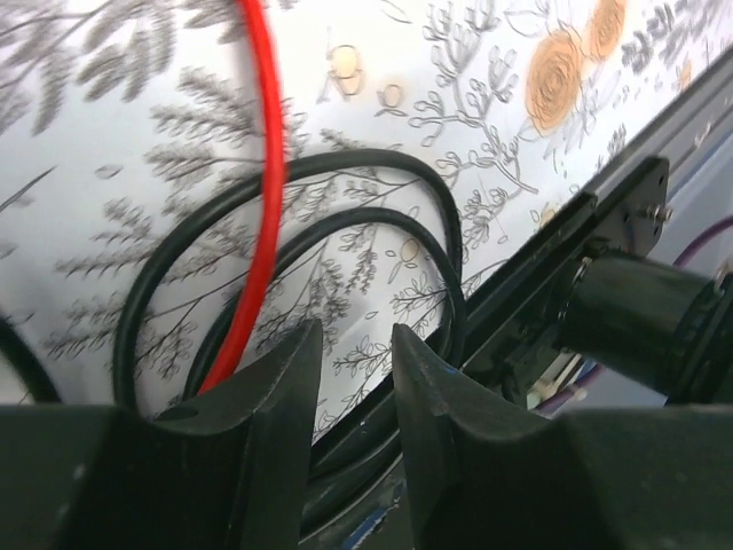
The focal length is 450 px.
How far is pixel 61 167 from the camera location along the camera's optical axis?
9.4cm

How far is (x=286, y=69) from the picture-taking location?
116mm

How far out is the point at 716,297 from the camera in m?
0.20

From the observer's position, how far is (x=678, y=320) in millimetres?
201

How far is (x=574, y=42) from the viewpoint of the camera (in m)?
0.19

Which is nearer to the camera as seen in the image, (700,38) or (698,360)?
(698,360)

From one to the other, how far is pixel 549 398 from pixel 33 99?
0.32 meters

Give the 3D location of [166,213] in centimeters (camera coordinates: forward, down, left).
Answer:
(11.0, -1.6, 4.7)

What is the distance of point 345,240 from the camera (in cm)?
14.9

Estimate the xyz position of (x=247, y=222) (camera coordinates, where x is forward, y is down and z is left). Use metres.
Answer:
(0.125, -0.016, 0.030)

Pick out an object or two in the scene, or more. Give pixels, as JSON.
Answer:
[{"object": "red cable", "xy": [274, 172]}]

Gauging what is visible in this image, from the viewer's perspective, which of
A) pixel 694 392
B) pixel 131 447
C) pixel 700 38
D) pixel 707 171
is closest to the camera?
pixel 131 447

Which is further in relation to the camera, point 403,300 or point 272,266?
point 403,300

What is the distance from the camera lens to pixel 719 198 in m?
0.39

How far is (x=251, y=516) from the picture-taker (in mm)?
62

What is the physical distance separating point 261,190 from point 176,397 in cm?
6.4

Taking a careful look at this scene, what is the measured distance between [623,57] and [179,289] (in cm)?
22.9

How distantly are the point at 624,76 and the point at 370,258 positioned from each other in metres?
0.17
